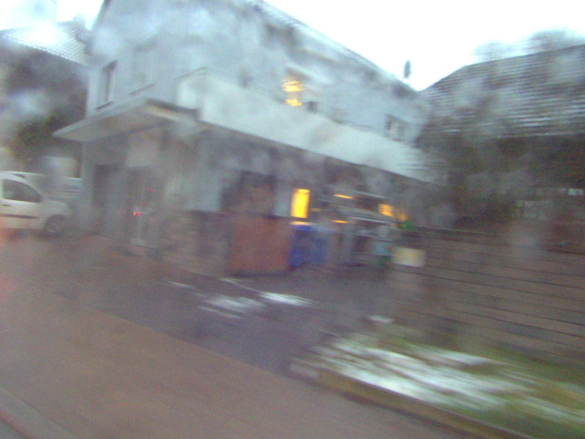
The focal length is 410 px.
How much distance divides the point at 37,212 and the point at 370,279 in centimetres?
993

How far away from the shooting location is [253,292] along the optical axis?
25.0 ft

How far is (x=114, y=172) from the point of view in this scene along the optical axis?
1308cm

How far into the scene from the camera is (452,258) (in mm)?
5723

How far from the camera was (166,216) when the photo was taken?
9807mm

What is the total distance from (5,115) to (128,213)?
12663 mm

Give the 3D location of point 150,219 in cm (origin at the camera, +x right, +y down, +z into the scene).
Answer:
(-357, -1, 1004)

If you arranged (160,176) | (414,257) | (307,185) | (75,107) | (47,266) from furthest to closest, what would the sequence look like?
(75,107) → (307,185) → (160,176) → (47,266) → (414,257)

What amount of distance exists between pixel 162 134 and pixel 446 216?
271 inches

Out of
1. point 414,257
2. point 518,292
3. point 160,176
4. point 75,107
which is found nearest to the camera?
point 518,292

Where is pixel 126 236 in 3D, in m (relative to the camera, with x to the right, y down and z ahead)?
(-4.68, 0.46, 11.24)

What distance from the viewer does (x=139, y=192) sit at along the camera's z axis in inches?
447

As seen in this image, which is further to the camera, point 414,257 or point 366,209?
point 366,209

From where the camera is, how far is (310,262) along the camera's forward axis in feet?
38.5

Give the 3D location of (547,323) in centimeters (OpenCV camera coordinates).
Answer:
(308, 122, 502)

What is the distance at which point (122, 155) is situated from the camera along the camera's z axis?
38.5 feet

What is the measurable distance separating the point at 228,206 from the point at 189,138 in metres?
2.04

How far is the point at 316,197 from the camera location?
43.9ft

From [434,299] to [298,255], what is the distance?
19.1 feet

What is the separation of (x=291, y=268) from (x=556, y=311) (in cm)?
722

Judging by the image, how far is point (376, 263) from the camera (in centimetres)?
1373

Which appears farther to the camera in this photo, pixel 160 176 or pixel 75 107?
pixel 75 107

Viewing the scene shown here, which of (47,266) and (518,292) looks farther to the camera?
(47,266)
